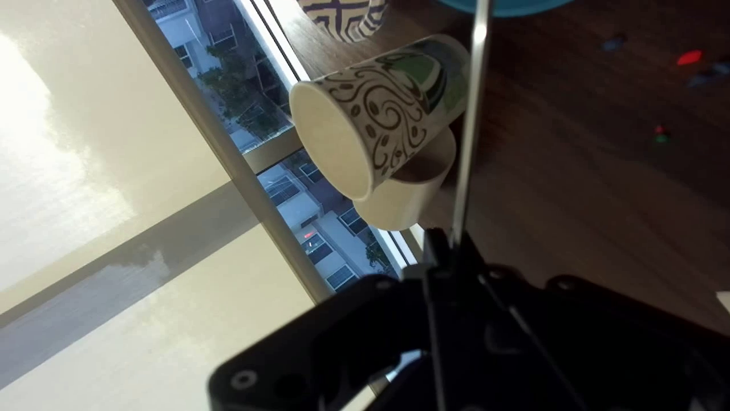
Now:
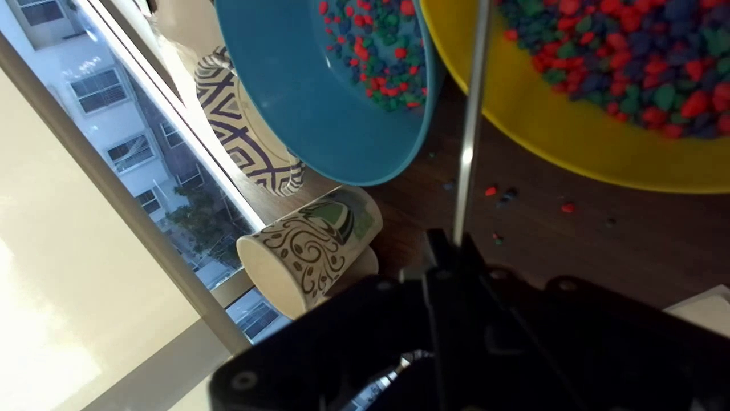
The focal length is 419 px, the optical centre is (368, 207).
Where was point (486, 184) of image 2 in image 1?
[685, 45]
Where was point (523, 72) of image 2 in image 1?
out of view
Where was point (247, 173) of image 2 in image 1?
[305, 7]
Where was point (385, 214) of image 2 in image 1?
[486, 83]
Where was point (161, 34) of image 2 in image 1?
out of view
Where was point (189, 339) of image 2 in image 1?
[217, 201]
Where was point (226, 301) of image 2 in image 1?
[257, 168]
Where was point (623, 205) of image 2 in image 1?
out of view
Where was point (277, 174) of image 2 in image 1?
[344, 12]
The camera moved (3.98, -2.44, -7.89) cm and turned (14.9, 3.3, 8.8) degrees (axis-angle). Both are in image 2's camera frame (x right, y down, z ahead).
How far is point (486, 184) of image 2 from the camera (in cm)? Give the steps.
Match in image 1: (685, 45)
Lens distortion: small
Corrected for the turn = (685, 45) rotated by (-14.9, -3.3, -8.8) degrees = (611, 126)
Parallax in x = 611 - 486 = 125 px
Pixels from centre = 611 - 368 = 243 px
Depth = (focal length * move right - pixels from centre * move ahead) / parallax = (419 * 3.98 - 243 * (-7.89)) / 125 = (1667.62 - (-1917.27)) / 125 = 3584.89 / 125 = 28.7 cm
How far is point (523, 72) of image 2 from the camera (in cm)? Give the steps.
Match in image 1: out of view, so can't triangulate
Depth by eye ~ 18.8 cm
